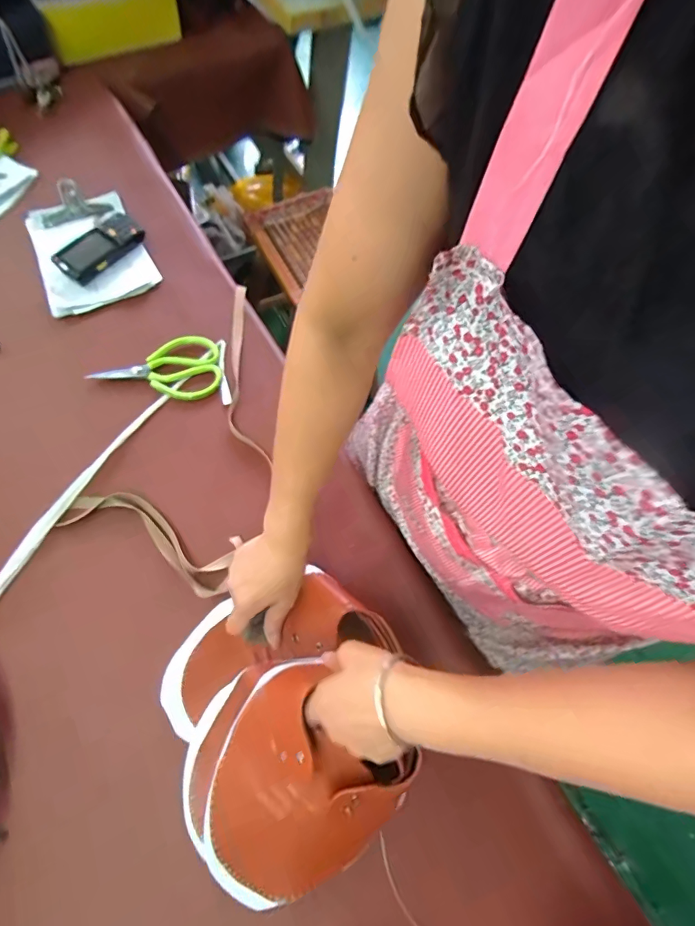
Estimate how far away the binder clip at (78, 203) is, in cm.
77.1
